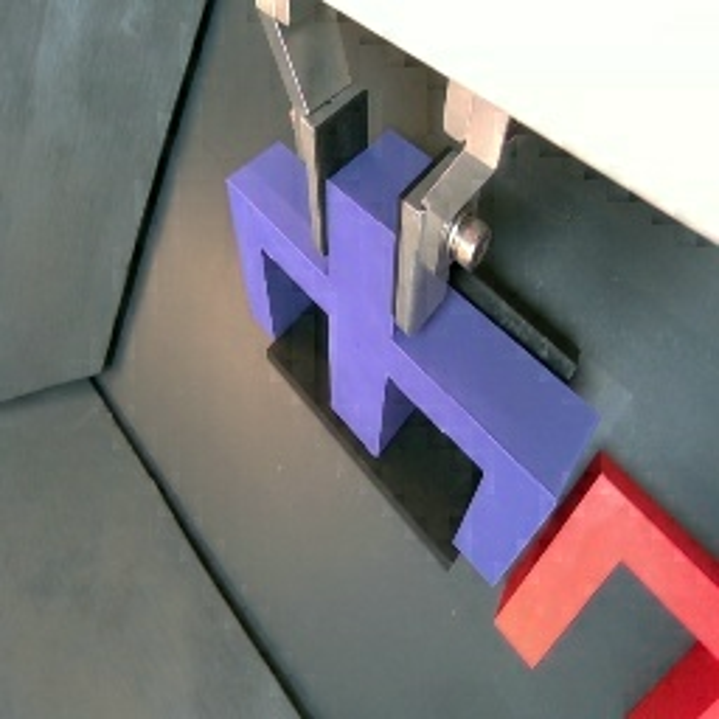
[request] Which is the far one, pixel (622, 481) or pixel (49, 431)?
[reply] Pixel (49, 431)
[request] Give me the range from the camera to pixel (571, 223).
[reply] Roughly 190 millimetres
[request] From where the camera stands, is pixel (717, 248) or pixel (596, 681) closer?
[reply] Pixel (717, 248)
